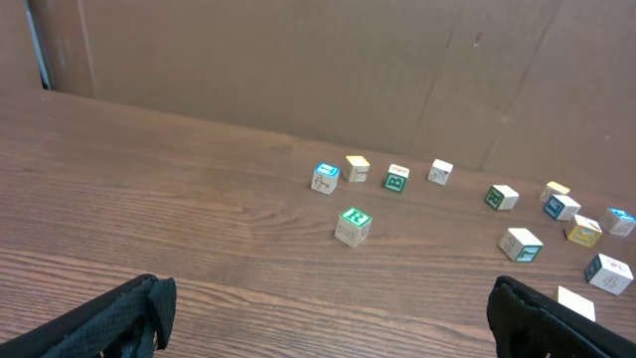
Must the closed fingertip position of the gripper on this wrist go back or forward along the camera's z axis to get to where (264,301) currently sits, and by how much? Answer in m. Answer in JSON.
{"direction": "forward", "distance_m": 0.194}

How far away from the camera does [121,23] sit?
1.853ft

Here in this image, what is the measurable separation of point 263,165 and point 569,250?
1.485 feet

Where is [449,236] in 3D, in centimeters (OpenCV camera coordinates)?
(17.2, 7.3, 42.5)

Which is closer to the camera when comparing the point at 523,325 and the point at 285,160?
the point at 523,325

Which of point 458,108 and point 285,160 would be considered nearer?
point 285,160

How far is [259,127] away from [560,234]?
533mm

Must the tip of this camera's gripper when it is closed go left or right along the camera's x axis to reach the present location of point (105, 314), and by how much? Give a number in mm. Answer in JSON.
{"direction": "left", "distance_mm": 47}

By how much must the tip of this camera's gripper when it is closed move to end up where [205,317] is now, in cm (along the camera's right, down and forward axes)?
(-9.3, 8.0, 17.1)

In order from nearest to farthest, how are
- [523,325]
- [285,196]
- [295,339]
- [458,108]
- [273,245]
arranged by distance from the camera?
[523,325] < [295,339] < [273,245] < [285,196] < [458,108]

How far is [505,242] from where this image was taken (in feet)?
1.357

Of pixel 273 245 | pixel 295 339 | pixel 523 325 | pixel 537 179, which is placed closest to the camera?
pixel 523 325

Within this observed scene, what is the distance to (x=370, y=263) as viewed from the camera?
1.169 ft

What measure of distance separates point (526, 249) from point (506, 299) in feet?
1.213

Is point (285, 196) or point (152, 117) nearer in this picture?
point (285, 196)

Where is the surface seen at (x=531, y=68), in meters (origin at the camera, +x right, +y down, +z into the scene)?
(0.351, -0.186, 0.529)

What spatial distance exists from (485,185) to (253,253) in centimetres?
44.0

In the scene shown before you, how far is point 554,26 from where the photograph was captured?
496 millimetres

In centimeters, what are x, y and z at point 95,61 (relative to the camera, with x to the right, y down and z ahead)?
(-42.4, -22.7, 60.7)

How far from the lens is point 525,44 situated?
1.678 feet

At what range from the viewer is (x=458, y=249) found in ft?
1.328

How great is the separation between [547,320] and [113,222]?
1.246 feet

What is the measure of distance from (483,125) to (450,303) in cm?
38.1

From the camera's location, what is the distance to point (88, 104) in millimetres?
582

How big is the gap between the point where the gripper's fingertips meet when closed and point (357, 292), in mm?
238

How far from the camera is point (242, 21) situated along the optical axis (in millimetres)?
541

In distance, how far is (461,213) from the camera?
18.87 inches
